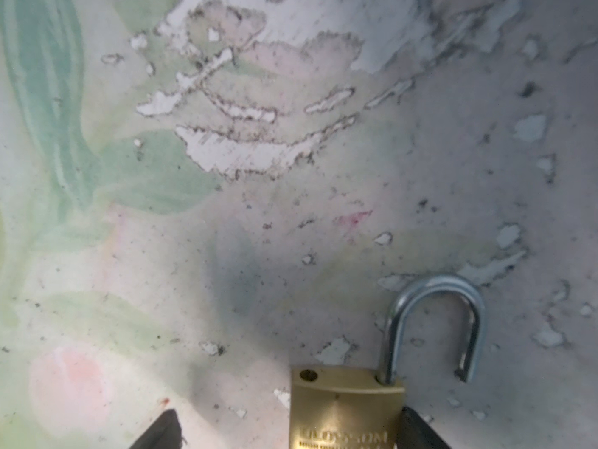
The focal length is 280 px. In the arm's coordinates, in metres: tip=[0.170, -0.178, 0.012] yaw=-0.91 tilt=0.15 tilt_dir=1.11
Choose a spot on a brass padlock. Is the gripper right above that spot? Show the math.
Brass padlock: at (347, 419)
Going straight down, the gripper lands at: (282, 418)
Offset right in the image ≈ 0.020 m
Offset up in the image ≈ 0.005 m
Image right, in the arm's axes = (cos(yaw), sin(yaw)) = (cos(-0.91), sin(-0.91)) = (0.614, -0.790)
Image up, in the arm's axes = (-sin(yaw), cos(yaw)) = (0.790, 0.614)
Move = offset right · image right + offset up · image up = 0.020 · (0.614, -0.790) + 0.005 · (0.790, 0.614) = (0.016, -0.013) m
Goal = tip + move = (0.170, -0.178) + (0.016, -0.013) = (0.186, -0.191) m
Length of the move = √(0.016² + (-0.013)²) = 0.021 m
Lined up (within 0.02 m)? 0.021 ≥ 0.02, so no
